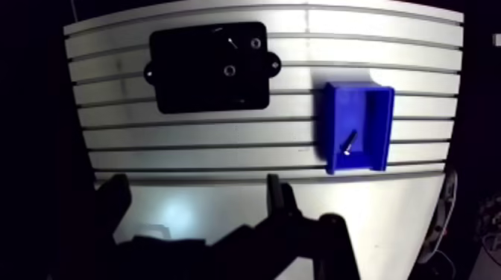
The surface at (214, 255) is forty-two centimetres above the table.
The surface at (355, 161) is two centimetres above the table.
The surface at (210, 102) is zero centimetres above the table.
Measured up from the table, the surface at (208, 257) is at forty-two centimetres.
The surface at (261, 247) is forty-one centimetres above the table.
